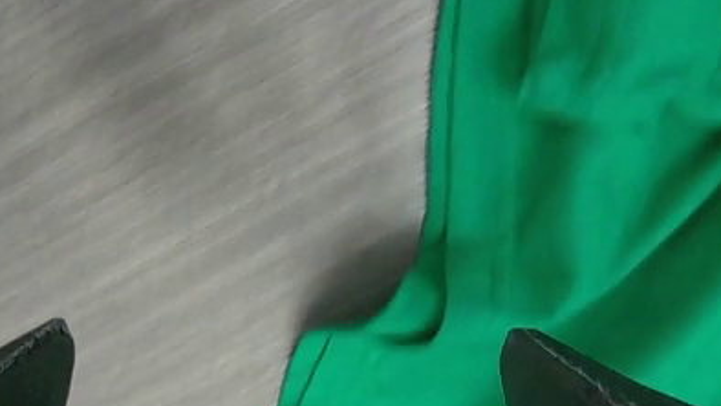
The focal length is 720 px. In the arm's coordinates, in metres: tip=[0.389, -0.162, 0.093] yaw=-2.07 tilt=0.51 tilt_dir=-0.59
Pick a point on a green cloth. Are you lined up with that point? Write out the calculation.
Green cloth: pixel (637, 81)
Spot straight below the gripper: (282, 219)
Gap right in the image ≈ 0.090 m
Gap up in the image ≈ 0.046 m
Image right, in the arm's axes = (cos(yaw), sin(yaw)) = (cos(-2.07), sin(-2.07)) = (-0.479, -0.878)
Image up, in the arm's axes = (-sin(yaw), cos(yaw)) = (0.878, -0.479)
Move = gap right × image right + gap up × image up = 0.090 × (-0.479, -0.878) + 0.046 × (0.878, -0.479) = (-0.003, -0.101) m
Goal = tip + move = (0.389, -0.162) + (-0.003, -0.101) = (0.386, -0.263) m
Distance to move = √((-0.003)² + (-0.101)²) = 0.101 m
Lined up (within 0.02 m)? 0.101 ≥ 0.02, so no
